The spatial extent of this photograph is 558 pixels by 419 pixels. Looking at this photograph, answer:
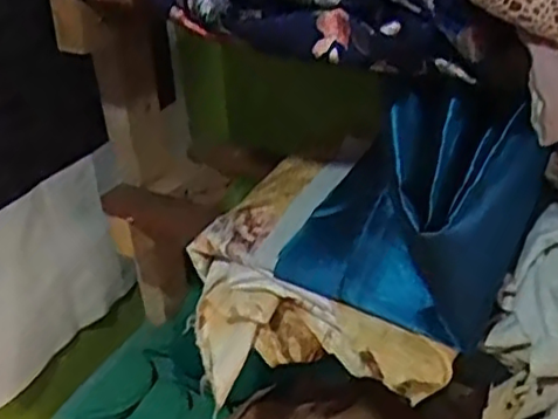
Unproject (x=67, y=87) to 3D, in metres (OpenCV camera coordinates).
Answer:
(-0.235, -0.136, 0.831)

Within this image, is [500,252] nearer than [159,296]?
Yes

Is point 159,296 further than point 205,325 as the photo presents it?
Yes

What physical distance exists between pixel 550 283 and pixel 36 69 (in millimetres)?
563

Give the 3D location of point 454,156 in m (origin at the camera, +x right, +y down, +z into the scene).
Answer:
(0.122, -0.037, 0.518)

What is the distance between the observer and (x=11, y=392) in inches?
35.40

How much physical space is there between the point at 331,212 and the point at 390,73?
145mm

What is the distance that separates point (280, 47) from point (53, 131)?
1.328 feet

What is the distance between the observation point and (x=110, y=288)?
1.005 m

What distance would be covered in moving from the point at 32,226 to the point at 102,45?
0.748ft

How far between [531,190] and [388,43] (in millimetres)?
159

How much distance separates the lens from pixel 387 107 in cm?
57.8

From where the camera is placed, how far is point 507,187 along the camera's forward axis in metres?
0.541

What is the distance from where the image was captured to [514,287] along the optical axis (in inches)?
22.90

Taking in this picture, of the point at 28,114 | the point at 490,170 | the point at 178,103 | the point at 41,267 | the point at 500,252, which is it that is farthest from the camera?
the point at 178,103

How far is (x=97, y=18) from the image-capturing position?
69.9 centimetres

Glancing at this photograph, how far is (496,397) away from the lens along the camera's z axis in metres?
0.590

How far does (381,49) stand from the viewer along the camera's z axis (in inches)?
20.91

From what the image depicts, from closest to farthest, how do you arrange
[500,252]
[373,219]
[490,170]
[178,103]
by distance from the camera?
[490,170], [500,252], [373,219], [178,103]

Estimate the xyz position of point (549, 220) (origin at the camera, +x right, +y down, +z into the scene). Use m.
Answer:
(0.211, 0.009, 0.584)

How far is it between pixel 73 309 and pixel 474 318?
0.562 m

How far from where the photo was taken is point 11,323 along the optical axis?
87.3 centimetres
